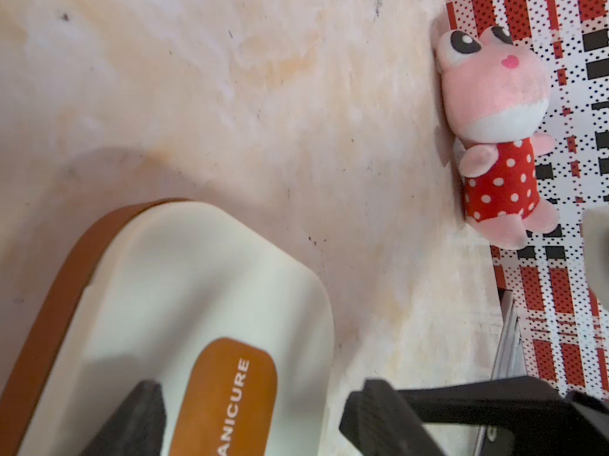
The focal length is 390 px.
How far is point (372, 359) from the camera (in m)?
0.239
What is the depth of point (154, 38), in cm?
14.0
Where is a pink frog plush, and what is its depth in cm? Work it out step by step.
Position in the image: (496, 80)
Edge pixels: (487, 29), (522, 247)
Apparent span = √((522 − 487)² + (247 − 29)²) = 221 px
True span ≈ 20.3 cm
Distance = focal length × true span / apparent span = 390 × 20.3 / 221 = 35.8 cm
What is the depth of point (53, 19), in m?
0.113
